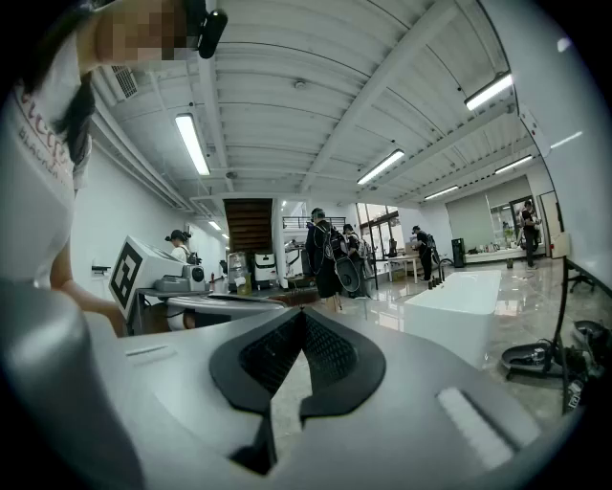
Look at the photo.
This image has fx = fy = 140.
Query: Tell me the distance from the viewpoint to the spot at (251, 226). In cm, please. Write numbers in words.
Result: four hundred twenty-eight centimetres
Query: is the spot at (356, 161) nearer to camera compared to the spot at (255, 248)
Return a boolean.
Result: true
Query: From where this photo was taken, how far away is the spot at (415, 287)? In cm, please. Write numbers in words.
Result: three hundred two centimetres
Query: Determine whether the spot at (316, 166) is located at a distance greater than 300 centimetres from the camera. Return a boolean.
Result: false
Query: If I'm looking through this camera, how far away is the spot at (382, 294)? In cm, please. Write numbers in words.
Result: three hundred seven centimetres
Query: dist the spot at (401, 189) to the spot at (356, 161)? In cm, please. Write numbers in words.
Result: two hundred forty centimetres
